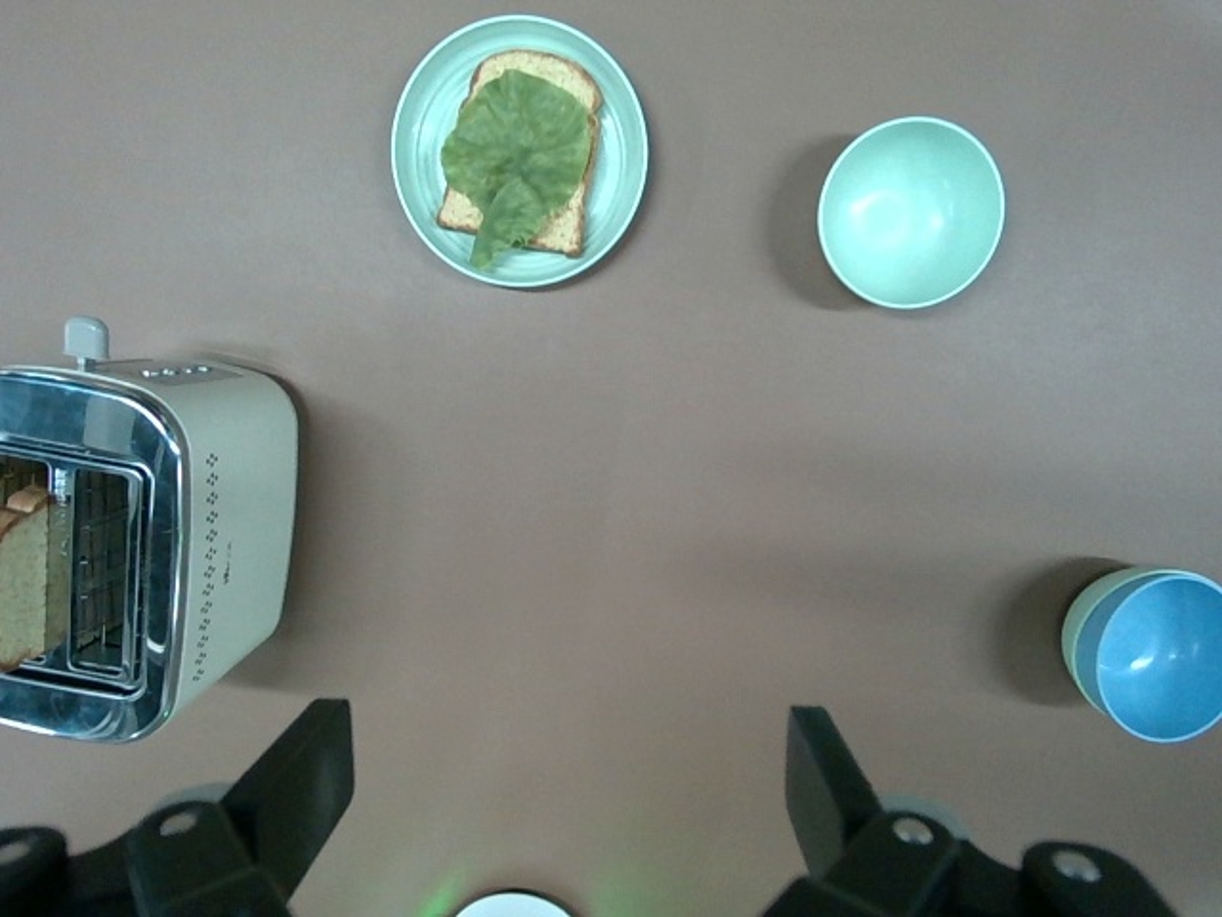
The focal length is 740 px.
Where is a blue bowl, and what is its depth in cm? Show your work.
Location: (1142, 629)
Opposite edges: (1142, 568), (1142, 738)
Size in pixels = 738 - 568 = 170 px
Physical size ~ 13.5 cm
Distance from the camera = focal length * physical size / size in pixels = 740 * 13.5 / 170 = 58.8 cm
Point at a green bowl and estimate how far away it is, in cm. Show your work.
Location: (913, 195)
Opposite edges: (910, 117), (910, 308)
Size in pixels = 308 - 117 = 191 px
Physical size ~ 13.7 cm
Distance from the camera = focal length * physical size / size in pixels = 740 * 13.7 / 191 = 53.1 cm
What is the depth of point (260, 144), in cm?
59.7
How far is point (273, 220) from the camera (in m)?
0.607
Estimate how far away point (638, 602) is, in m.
0.655
